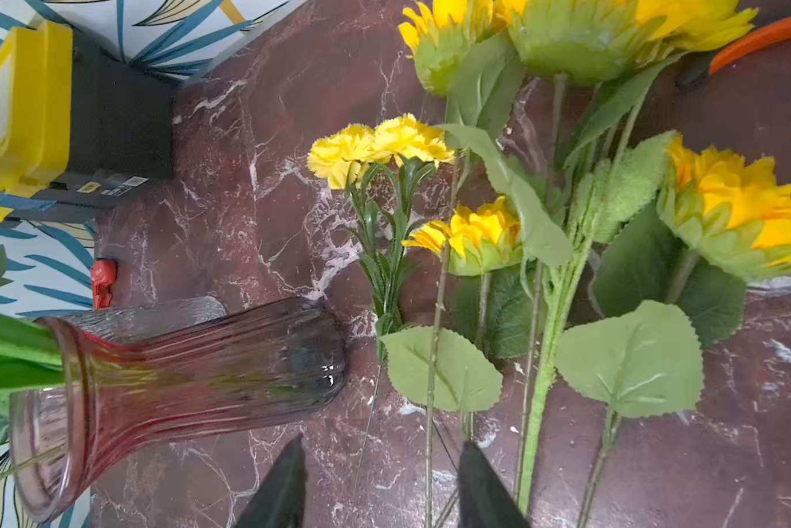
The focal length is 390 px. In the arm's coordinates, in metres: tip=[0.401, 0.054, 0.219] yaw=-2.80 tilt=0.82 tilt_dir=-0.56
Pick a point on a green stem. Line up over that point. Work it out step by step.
Green stem: at (613, 419)
Spot straight below the gripper: (534, 368)
Error right in the picture ≈ 0.038 m
Error up in the picture ≈ -0.030 m
Picture right, in the arm's axes = (cos(yaw), sin(yaw)) = (cos(-2.80), sin(-2.80)) = (-0.942, -0.335)
Picture up, in the arm's axes = (-sin(yaw), cos(yaw)) = (0.335, -0.942)
Move = error right × picture right + error up × picture up = 0.038 × (-0.942, -0.335) + (-0.030) × (0.335, -0.942) = (-0.046, 0.016) m
Target = tip + move = (0.401, 0.054) + (-0.046, 0.016) = (0.355, 0.070) m
Distance to move = √((-0.046)² + 0.016²) = 0.049 m
Already lined up (within 0.02 m)? 0.049 ≥ 0.02, so no
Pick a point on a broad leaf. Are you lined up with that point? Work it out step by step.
Broad leaf: at (549, 244)
Spot straight below the gripper: (534, 368)
Error right in the picture ≈ 0.017 m
Error up in the picture ≈ 0.067 m
Picture right, in the arm's axes = (cos(yaw), sin(yaw)) = (cos(-2.80), sin(-2.80)) = (-0.942, -0.335)
Picture up, in the arm's axes = (-sin(yaw), cos(yaw)) = (0.335, -0.942)
Move = error right × picture right + error up × picture up = 0.017 × (-0.942, -0.335) + 0.067 × (0.335, -0.942) = (0.006, -0.069) m
Target = tip + move = (0.401, 0.054) + (0.006, -0.069) = (0.407, -0.015) m
Distance to move = √(0.006² + (-0.069)²) = 0.069 m
Lined up (within 0.02 m)? 0.069 ≥ 0.02, so no
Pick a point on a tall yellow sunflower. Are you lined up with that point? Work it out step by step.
Tall yellow sunflower: at (441, 34)
Spot straight below the gripper: (534, 368)
Error right in the picture ≈ -0.039 m
Error up in the picture ≈ 0.201 m
Picture right, in the arm's axes = (cos(yaw), sin(yaw)) = (cos(-2.80), sin(-2.80)) = (-0.942, -0.335)
Picture up, in the arm's axes = (-sin(yaw), cos(yaw)) = (0.335, -0.942)
Move = error right × picture right + error up × picture up = -0.039 × (-0.942, -0.335) + 0.201 × (0.335, -0.942) = (0.104, -0.176) m
Target = tip + move = (0.401, 0.054) + (0.104, -0.176) = (0.505, -0.122) m
Distance to move = √(0.104² + (-0.176)²) = 0.204 m
Lined up (within 0.02 m)? 0.204 ≥ 0.02, so no
